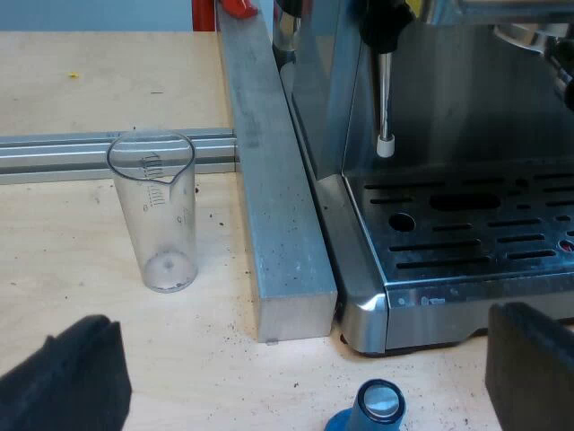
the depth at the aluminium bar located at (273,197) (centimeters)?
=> It's about 39.8cm away.
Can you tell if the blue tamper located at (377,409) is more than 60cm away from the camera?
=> Nope.
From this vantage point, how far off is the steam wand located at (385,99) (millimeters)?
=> About 371mm.
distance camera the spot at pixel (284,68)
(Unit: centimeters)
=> Its depth is about 52.4cm.
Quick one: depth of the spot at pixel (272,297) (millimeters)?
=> I'd estimate 337mm.
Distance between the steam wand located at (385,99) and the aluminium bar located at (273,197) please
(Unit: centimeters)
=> My estimate is 10.4cm.
